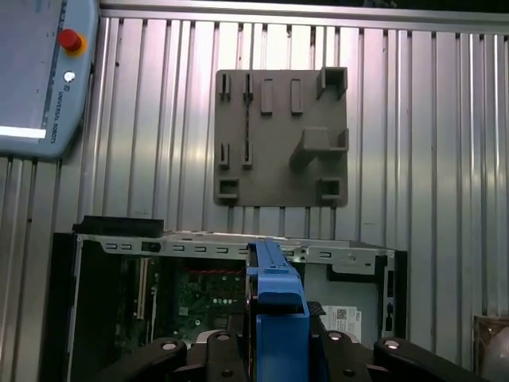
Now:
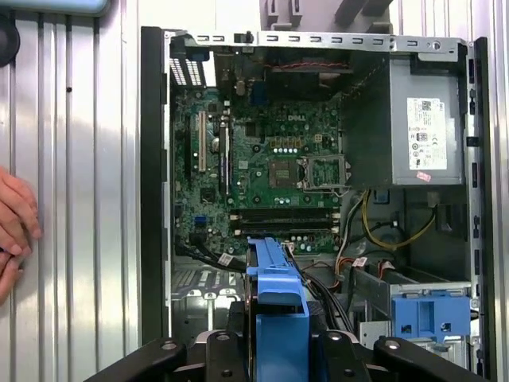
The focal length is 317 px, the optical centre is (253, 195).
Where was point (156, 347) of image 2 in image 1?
on the gripper
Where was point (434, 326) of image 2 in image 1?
out of view
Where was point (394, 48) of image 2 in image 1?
[306, 259]
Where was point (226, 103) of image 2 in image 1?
hidden
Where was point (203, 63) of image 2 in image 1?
hidden
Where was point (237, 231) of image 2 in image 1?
out of view
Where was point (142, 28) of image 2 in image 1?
[55, 235]
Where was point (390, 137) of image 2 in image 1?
hidden
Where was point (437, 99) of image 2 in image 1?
[353, 307]
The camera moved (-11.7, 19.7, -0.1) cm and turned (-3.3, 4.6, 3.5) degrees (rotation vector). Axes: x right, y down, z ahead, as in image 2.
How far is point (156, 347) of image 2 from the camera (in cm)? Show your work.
In image 1: it moves with the camera, so can't triangulate
Depth ≈ 10.4 cm
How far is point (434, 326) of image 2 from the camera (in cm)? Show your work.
In image 1: out of view, so can't triangulate
Depth ≈ 32.1 cm
